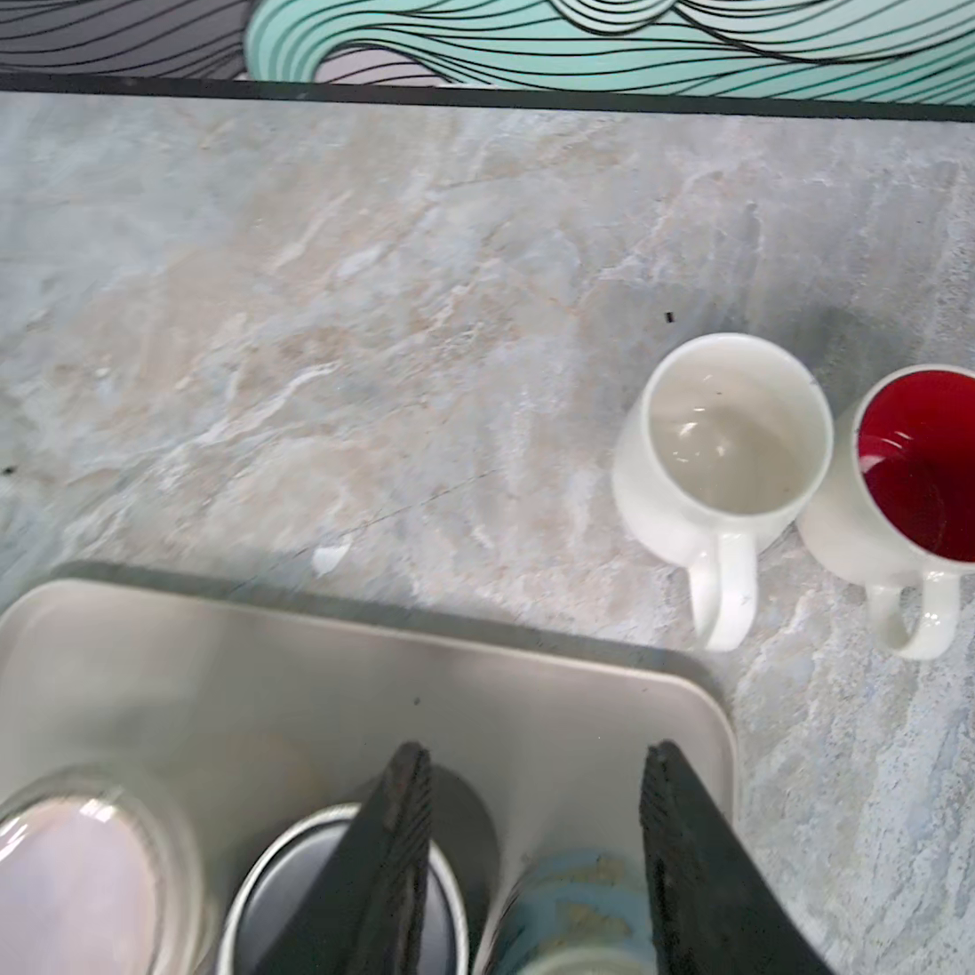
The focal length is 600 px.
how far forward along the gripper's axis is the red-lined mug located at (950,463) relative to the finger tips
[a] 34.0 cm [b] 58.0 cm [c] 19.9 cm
[c] 19.9 cm
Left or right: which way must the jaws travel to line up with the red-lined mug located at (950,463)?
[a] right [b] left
[a] right
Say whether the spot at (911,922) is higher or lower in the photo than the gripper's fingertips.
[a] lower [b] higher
[a] lower
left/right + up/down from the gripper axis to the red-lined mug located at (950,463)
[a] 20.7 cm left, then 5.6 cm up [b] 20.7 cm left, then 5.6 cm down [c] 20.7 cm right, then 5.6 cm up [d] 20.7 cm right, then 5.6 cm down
[d] 20.7 cm right, then 5.6 cm down
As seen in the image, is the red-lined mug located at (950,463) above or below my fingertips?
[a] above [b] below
[a] above
